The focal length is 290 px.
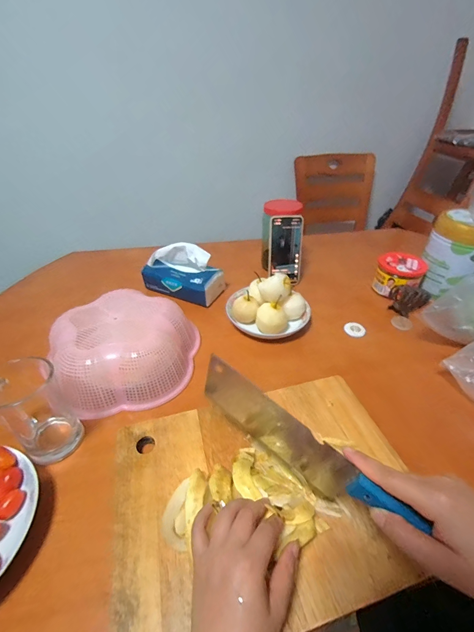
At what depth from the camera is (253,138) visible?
51.94 inches

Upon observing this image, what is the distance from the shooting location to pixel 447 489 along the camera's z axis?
225 mm

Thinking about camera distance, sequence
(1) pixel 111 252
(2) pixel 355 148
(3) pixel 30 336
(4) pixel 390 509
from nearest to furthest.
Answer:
(4) pixel 390 509 → (3) pixel 30 336 → (1) pixel 111 252 → (2) pixel 355 148

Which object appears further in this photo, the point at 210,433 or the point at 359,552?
the point at 210,433

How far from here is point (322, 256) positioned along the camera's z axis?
857 mm

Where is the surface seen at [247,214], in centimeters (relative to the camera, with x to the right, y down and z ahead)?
(5.1, -49.8, 144.4)

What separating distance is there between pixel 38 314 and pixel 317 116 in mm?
1356

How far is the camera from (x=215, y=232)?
4.804 ft

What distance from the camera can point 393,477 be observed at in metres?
0.24

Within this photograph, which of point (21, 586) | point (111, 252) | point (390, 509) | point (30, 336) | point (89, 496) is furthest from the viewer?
point (111, 252)

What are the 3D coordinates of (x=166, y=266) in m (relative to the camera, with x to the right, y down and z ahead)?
(-0.163, -0.114, 0.685)

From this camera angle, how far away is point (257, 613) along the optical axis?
0.23 metres

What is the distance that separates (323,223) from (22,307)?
131.2cm

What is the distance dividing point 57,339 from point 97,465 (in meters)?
0.20

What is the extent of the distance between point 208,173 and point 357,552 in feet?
4.54

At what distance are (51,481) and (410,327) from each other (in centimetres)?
66.1

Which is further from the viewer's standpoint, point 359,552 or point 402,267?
point 402,267

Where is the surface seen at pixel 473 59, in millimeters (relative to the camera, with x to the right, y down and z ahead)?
(1009, -1093, 1255)

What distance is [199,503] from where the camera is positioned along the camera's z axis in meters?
0.32

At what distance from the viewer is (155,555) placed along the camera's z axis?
0.30 meters

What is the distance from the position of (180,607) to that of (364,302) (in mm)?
613

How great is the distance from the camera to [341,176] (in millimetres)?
1437

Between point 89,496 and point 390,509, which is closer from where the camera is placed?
point 390,509
